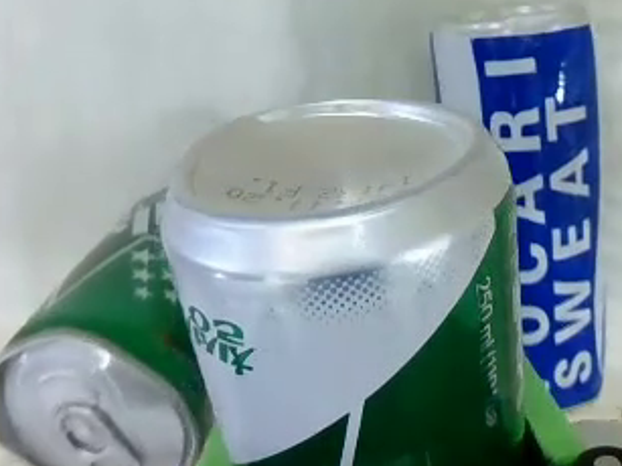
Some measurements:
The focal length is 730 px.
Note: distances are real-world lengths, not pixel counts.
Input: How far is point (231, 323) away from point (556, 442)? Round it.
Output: Approximately 6cm.
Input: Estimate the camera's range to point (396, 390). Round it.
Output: I'd estimate 9cm.
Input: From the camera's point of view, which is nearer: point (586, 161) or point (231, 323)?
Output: The closer one is point (231, 323).
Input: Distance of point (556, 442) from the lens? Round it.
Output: The depth is 11cm.
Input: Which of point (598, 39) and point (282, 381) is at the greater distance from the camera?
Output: Point (598, 39) lies farther out.
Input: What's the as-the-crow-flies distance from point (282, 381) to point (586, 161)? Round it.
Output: It comes to 14cm.
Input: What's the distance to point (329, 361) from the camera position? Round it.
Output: Estimated at 9cm.
